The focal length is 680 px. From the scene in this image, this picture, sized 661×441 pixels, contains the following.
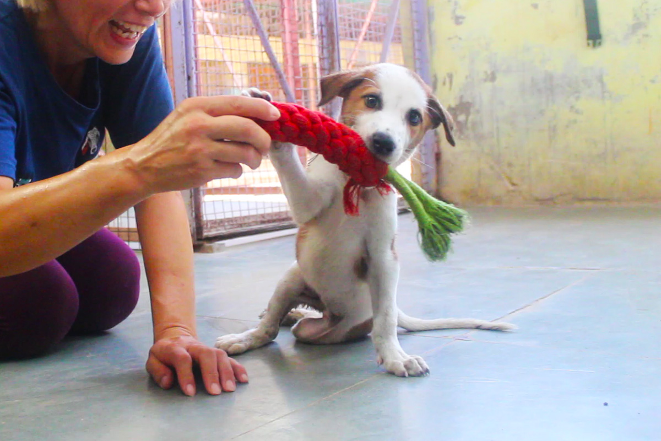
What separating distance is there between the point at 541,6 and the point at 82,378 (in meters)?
4.95

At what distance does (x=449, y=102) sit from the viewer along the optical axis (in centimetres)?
611

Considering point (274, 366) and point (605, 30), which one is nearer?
point (274, 366)

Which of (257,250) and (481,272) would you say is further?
(257,250)

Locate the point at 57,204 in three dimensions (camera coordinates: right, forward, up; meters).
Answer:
(-0.44, 1.10, 0.03)

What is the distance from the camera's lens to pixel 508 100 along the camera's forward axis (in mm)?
5773

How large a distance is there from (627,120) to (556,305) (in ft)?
11.2

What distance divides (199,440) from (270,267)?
2159mm

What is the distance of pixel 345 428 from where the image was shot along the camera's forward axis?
4.29 ft

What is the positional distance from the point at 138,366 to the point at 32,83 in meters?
0.76

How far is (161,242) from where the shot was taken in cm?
175

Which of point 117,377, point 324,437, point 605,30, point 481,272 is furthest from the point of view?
point 605,30

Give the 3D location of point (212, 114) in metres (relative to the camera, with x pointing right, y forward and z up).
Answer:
(-0.18, 1.06, 0.16)

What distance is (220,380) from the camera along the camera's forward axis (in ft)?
5.10

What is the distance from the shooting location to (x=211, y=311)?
248cm

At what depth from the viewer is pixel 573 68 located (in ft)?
17.8

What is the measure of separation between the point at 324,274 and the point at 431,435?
0.73m

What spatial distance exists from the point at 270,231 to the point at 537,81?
2.59 m

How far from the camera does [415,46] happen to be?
20.2 feet

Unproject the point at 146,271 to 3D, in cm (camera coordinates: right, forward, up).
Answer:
(-48, 177, -13)

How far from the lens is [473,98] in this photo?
598cm

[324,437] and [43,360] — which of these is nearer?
[324,437]

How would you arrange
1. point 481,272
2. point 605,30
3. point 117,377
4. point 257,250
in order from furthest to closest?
point 605,30, point 257,250, point 481,272, point 117,377
